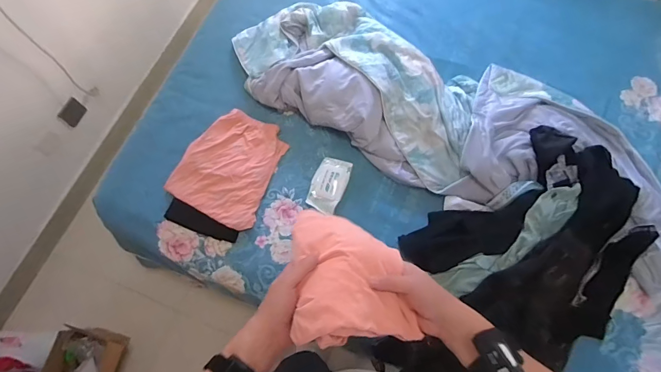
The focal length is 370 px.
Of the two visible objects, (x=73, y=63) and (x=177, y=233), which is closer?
(x=177, y=233)

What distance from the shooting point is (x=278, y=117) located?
1.140m

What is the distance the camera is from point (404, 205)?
42.27 inches

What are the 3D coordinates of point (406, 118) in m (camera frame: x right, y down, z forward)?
(0.221, -0.197, 1.083)

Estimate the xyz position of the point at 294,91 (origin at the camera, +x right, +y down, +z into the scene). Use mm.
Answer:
(-103, -272, 1072)

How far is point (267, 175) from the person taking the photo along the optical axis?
1.066 metres

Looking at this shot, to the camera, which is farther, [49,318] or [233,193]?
[49,318]

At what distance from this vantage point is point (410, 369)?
931mm

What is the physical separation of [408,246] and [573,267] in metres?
0.406

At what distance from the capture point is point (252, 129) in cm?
109.8

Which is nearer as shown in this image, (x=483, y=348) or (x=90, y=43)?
(x=483, y=348)

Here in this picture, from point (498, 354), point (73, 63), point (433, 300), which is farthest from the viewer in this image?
point (73, 63)

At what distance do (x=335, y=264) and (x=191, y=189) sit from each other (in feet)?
2.130

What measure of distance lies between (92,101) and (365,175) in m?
1.064

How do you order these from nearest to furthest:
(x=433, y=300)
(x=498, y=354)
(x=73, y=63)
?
(x=498, y=354)
(x=433, y=300)
(x=73, y=63)

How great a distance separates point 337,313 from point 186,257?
2.237 feet

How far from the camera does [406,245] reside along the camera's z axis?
0.993 m

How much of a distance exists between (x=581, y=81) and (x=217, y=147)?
3.984 feet

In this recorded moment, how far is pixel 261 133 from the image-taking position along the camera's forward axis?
3.587 ft

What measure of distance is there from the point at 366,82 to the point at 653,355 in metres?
1.020

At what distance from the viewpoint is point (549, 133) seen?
100.6 centimetres

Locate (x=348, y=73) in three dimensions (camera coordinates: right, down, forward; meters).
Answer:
(0.050, -0.321, 1.058)

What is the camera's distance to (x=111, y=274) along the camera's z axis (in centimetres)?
140.9
